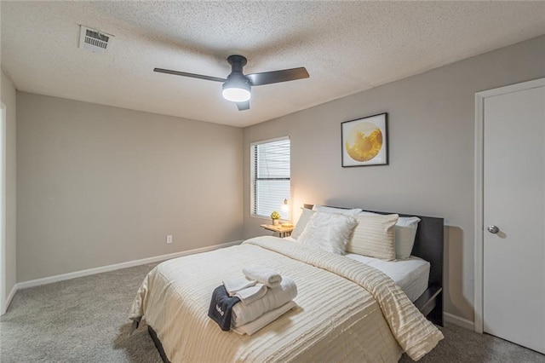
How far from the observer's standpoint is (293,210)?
13.4 ft

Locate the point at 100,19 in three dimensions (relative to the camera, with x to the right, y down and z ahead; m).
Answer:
(-1.19, -1.12, 1.75)

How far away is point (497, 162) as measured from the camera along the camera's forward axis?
2.14 metres

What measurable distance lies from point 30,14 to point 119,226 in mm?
2796

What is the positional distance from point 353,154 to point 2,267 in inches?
155

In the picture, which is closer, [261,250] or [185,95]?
[261,250]

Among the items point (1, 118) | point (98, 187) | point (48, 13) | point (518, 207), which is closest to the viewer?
point (48, 13)

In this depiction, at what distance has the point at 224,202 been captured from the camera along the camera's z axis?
4.86 m

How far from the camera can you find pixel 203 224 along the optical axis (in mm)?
4590

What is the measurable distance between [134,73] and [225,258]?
209cm

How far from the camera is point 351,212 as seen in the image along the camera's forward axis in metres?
2.93

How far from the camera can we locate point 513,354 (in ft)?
6.39

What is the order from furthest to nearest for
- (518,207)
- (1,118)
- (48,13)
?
(1,118)
(518,207)
(48,13)

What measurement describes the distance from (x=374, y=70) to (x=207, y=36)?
1638 mm

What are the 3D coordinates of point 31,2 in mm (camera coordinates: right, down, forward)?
(-1518, -1122, 1595)

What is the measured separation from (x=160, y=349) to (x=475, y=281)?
2.69 m

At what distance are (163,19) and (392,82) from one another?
2350 mm

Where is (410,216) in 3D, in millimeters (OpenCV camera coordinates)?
(1436, 360, 2648)

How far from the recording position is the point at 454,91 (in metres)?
2.38

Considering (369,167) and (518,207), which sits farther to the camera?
(369,167)

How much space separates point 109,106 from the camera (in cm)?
366

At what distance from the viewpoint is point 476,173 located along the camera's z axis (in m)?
2.24
